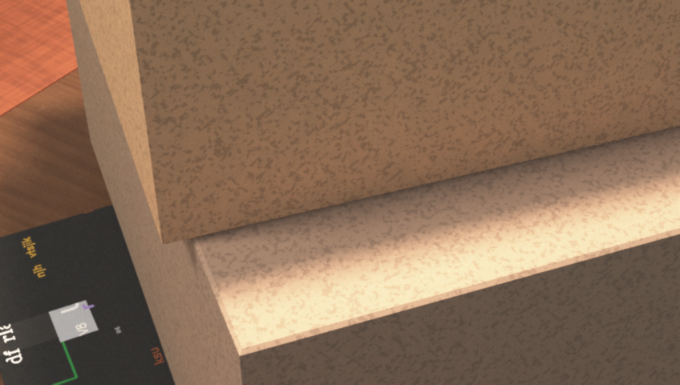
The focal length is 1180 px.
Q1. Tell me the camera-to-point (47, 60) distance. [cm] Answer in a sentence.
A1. In camera coordinates, point (47, 60) has a depth of 46.5 centimeters.

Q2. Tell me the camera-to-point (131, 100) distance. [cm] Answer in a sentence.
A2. In camera coordinates, point (131, 100) has a depth of 22.1 centimeters.

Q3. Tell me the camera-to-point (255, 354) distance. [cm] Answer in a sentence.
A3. In camera coordinates, point (255, 354) has a depth of 20.7 centimeters.

